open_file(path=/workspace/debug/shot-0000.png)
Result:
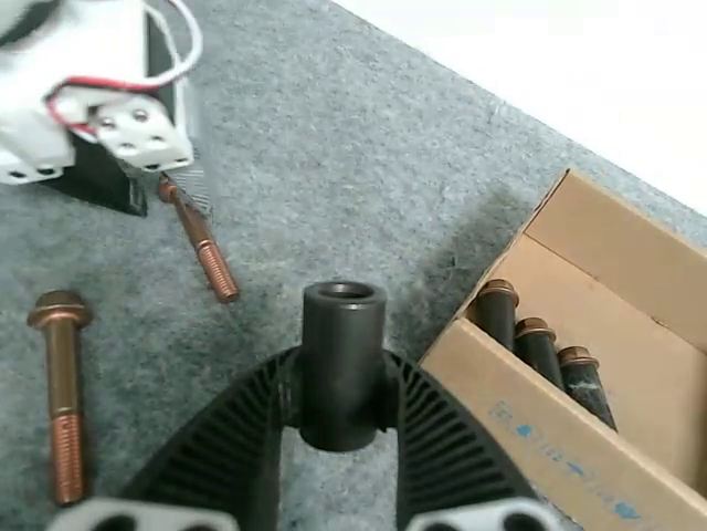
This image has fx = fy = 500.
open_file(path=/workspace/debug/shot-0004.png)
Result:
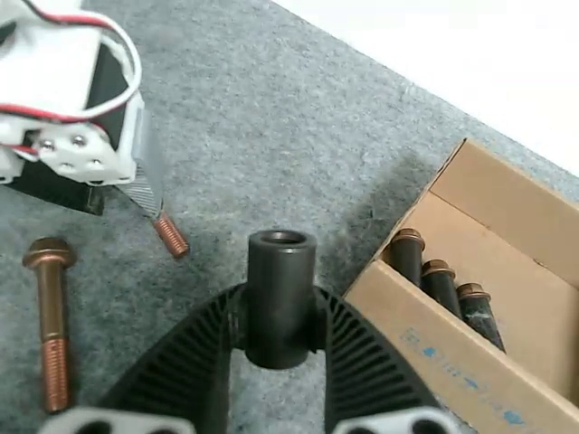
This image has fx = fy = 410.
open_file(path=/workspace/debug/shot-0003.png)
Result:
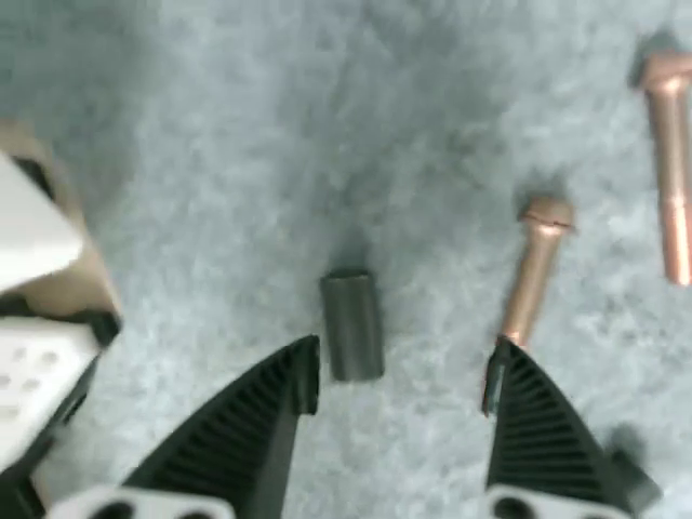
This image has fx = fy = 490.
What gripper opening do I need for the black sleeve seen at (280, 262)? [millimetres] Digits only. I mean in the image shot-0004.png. 20
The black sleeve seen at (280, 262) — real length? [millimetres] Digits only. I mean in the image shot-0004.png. 40
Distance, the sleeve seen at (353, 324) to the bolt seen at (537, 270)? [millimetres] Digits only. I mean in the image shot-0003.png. 61
